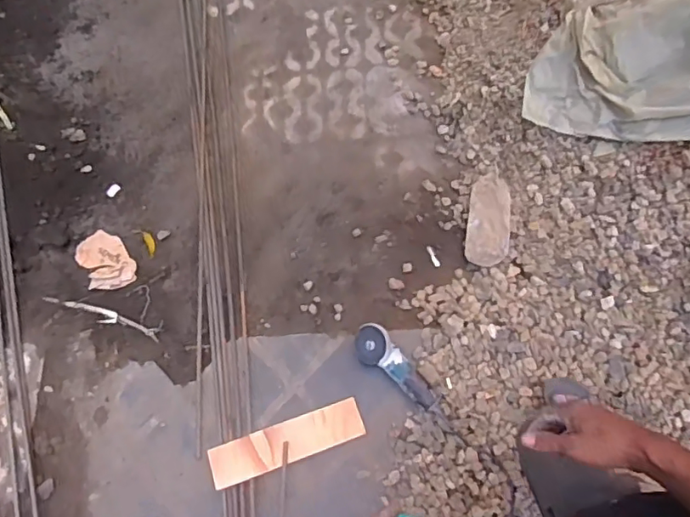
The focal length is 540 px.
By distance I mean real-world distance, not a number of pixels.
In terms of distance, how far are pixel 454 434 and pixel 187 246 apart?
962mm

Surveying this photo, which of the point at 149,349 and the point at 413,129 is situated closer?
the point at 149,349

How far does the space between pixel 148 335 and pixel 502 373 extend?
3.278 feet

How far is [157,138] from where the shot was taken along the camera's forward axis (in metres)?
1.861

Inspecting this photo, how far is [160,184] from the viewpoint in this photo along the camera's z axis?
1801 mm

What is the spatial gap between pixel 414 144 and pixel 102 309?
1092 millimetres

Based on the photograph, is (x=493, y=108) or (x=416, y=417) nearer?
(x=416, y=417)

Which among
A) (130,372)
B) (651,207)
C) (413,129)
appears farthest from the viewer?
(413,129)

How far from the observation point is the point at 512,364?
1408 millimetres

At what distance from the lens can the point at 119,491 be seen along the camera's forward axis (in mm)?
1417

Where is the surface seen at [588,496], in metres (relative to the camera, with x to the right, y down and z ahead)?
(0.319, 0.311, 0.707)

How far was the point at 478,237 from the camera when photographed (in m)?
1.588

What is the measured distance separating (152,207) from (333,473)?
1.016m

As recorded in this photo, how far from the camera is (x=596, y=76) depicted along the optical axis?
1.454 meters

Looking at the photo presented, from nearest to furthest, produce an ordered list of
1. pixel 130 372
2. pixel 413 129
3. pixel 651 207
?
pixel 651 207 < pixel 130 372 < pixel 413 129

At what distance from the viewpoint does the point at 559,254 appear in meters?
1.455

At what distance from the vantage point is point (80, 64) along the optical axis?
6.556ft

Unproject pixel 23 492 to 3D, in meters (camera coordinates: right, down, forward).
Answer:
(-0.819, 0.596, 1.374)

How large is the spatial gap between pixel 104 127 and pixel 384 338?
125.5cm

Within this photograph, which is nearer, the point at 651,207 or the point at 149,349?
the point at 651,207

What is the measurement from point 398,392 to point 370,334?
166 millimetres

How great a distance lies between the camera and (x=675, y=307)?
127.8 cm

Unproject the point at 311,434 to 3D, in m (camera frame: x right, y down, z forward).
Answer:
(-0.086, 0.453, 1.386)
